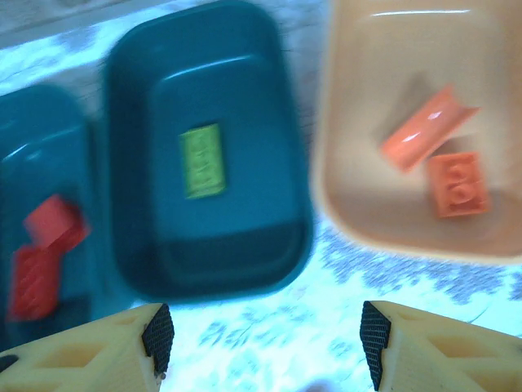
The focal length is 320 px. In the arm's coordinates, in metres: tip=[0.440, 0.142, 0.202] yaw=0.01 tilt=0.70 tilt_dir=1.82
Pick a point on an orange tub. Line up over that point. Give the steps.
Orange tub: at (342, 197)
Spot straight below the gripper: (307, 288)
Gap right in the image: about 0.034 m
Gap up in the image: about 0.077 m
Image right, in the arm's axes = (cos(yaw), sin(yaw)) = (cos(0.01), sin(0.01)) = (1.000, 0.010)
Image up, in the arm's axes = (-sin(yaw), cos(yaw)) = (-0.010, 1.000)
Move = gap right * image right + gap up * image up = 0.034 * (1.000, 0.010) + 0.077 * (-0.010, 1.000) = (0.033, 0.077) m
New position = tip + move = (0.440, 0.142) + (0.033, 0.077) = (0.473, 0.219) m
Length of the move = sqrt(0.033^2 + 0.077^2) = 0.084 m
Lined up to begin with (within 0.02 m)? 0.084 >= 0.02, so no
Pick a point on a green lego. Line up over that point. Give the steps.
Green lego: at (201, 160)
Spot straight below the gripper: (307, 288)
Gap right in the image: about -0.092 m
Gap up in the image: about 0.117 m
Image right, in the arm's axes = (cos(yaw), sin(yaw)) = (cos(0.01), sin(0.01)) = (1.000, 0.010)
Image up, in the arm's axes = (-sin(yaw), cos(yaw)) = (-0.010, 1.000)
Move = gap right * image right + gap up * image up = -0.092 * (1.000, 0.010) + 0.117 * (-0.010, 1.000) = (-0.093, 0.116) m
New position = tip + move = (0.440, 0.142) + (-0.093, 0.116) = (0.347, 0.258) m
Length of the move = sqrt((-0.093)^2 + 0.116^2) = 0.149 m
Lined up to begin with (within 0.02 m)? 0.149 >= 0.02, so no
